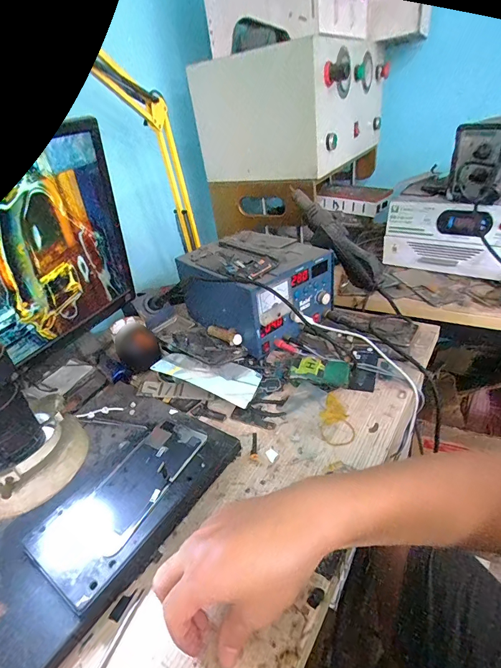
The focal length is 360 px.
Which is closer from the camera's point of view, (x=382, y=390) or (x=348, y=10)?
(x=382, y=390)

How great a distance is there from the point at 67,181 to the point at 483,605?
32.18 inches

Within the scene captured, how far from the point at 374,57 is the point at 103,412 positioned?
3.190 feet

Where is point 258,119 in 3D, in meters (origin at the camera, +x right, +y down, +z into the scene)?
(0.017, -0.433, 0.727)

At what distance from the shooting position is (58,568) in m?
0.324

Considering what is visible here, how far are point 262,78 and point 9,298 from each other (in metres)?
0.590

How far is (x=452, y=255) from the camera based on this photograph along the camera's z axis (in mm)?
737

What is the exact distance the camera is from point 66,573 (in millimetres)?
319

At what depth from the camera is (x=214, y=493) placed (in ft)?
1.336

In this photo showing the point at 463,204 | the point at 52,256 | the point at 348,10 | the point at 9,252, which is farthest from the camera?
the point at 348,10

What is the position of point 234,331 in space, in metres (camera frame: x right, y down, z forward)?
(-0.026, -0.004, 0.585)

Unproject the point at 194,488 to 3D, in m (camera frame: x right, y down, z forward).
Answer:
(-0.059, 0.162, 0.376)

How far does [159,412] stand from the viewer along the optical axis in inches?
19.44

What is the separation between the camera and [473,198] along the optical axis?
2.091 ft

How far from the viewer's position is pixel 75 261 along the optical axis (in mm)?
562

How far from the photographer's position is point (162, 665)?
0.287 m

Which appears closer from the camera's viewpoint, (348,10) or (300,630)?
(300,630)

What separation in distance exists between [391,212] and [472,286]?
9.01 inches

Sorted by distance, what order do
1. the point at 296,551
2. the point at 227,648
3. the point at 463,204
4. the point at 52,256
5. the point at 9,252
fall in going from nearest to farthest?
the point at 296,551 < the point at 227,648 < the point at 9,252 < the point at 52,256 < the point at 463,204

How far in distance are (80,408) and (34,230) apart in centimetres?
26.2

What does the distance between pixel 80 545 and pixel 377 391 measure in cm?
39.2

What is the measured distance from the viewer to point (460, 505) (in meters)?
0.292

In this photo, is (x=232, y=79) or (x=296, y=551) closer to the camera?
(x=296, y=551)
